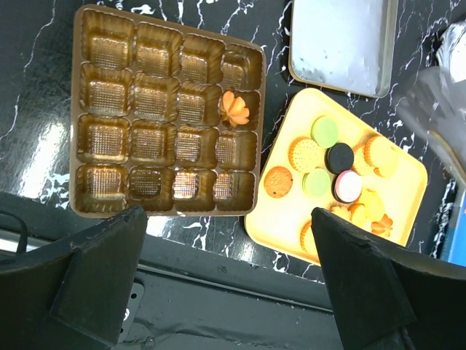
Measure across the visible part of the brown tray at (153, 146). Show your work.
True size ≈ 17.9 cm
Edge pixels: (71, 110), (263, 118)
Size in pixels = √((263 − 71)² + (118 − 110)²) = 192 px
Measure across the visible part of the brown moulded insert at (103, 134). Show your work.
True size ≈ 4.5 cm
Edge pixels: (102, 161), (104, 117)
Size in pixels = √((104 − 102)² + (161 − 117)²) = 44 px
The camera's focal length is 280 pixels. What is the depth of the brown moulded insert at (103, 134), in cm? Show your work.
Depth = focal length × true size / size in pixels = 280 × 4.5 / 44 = 28.6 cm
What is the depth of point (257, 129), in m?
0.301
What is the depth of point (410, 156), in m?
0.465
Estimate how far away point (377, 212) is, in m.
0.437
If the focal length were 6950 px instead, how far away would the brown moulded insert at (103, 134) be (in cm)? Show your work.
Depth = focal length × true size / size in pixels = 6950 × 4.5 / 44 = 710.8 cm
